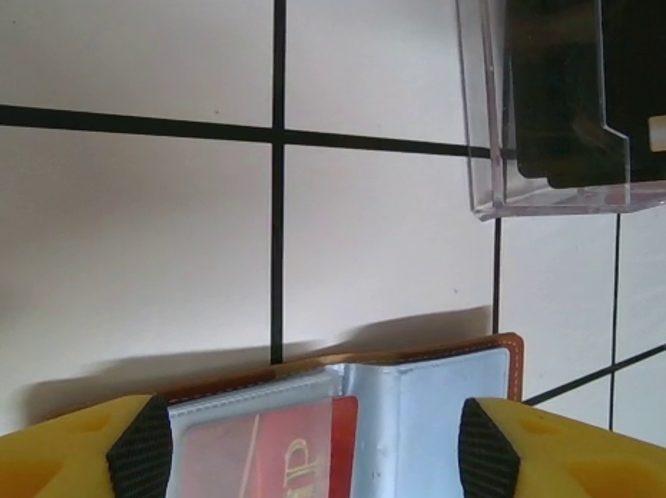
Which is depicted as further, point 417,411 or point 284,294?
point 417,411

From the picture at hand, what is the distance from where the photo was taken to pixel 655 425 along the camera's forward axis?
0.326m

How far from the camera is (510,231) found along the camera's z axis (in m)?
0.220

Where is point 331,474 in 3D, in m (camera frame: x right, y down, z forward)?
(-0.001, 0.060, 0.155)

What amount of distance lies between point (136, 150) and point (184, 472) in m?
0.073

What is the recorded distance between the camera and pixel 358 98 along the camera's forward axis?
0.164m

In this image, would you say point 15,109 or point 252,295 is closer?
point 15,109

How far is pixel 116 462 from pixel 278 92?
102 millimetres

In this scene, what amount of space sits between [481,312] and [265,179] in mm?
106

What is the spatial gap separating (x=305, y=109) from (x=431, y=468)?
0.117 meters

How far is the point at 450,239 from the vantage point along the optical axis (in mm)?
197

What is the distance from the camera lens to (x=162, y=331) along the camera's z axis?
132 millimetres

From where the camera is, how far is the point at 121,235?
0.404ft

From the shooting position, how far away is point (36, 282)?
0.113 metres

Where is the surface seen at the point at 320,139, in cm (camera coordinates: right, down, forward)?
(-0.4, -3.1, 15.7)

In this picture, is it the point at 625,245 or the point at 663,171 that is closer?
the point at 663,171

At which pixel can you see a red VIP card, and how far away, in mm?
(281, 471), 143 mm

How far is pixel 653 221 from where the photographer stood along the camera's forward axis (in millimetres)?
305
